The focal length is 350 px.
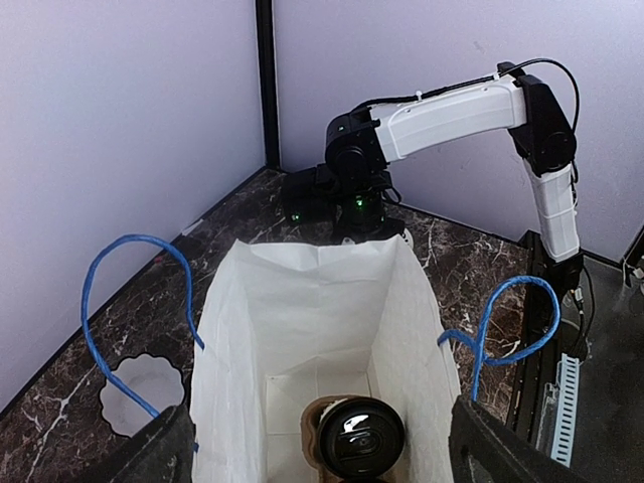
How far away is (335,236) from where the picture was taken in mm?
519

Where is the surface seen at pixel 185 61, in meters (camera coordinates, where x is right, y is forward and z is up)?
(-0.258, 0.598, 0.364)

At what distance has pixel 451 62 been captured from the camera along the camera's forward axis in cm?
61.1

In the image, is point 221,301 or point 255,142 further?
point 255,142

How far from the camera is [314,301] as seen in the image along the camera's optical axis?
35.3 centimetres

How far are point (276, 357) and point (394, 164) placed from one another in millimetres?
586

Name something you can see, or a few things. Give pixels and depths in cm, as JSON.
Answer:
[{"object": "coffee cup", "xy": [360, 438], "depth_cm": 28.9}, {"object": "bag", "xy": [303, 303], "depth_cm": 35.7}]

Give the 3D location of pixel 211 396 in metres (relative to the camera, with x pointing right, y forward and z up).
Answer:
(-0.071, 0.217, -0.107)

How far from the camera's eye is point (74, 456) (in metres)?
0.360

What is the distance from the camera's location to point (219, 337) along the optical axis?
0.261 metres

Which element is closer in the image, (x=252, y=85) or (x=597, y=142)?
(x=597, y=142)

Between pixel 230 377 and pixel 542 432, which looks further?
pixel 542 432

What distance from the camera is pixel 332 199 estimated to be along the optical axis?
43.0 cm

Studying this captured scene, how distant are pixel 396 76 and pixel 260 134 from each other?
40.7cm

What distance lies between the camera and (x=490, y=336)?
0.526 metres

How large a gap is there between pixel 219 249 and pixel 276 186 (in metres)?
0.251

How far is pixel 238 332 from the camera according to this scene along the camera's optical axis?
31.2 cm

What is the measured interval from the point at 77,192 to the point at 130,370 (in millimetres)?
306
